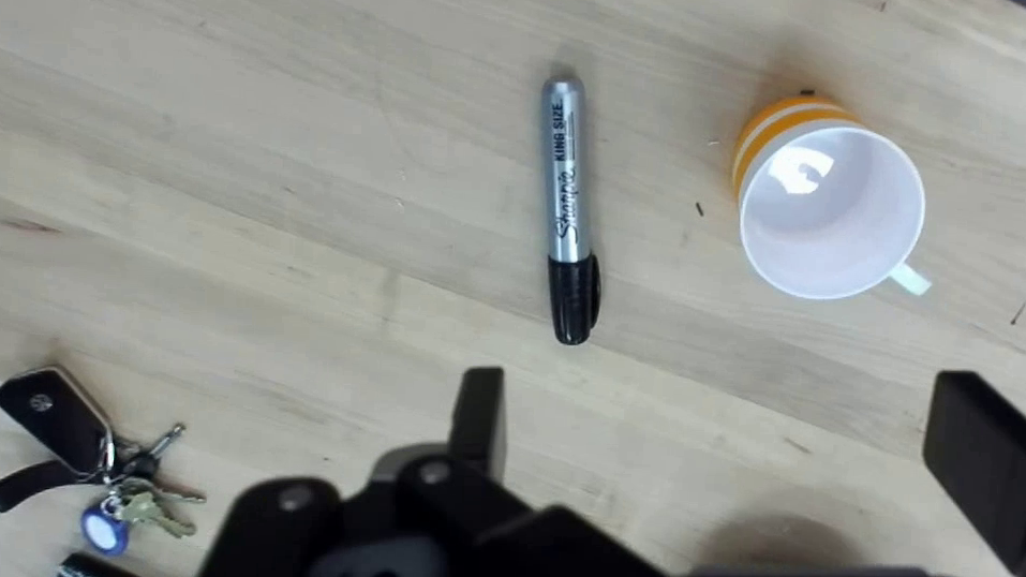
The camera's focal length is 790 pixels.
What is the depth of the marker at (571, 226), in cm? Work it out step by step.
Real size ≈ 13.9 cm
Edges: (563, 77), (578, 344)
Apparent size = √((578 − 563)² + (344 − 77)²) = 267 px
Depth = focal length × real size / apparent size = 790 × 13.9 / 267 = 41.1 cm
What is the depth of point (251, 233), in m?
0.436
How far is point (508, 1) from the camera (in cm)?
37.1
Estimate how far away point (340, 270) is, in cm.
44.2
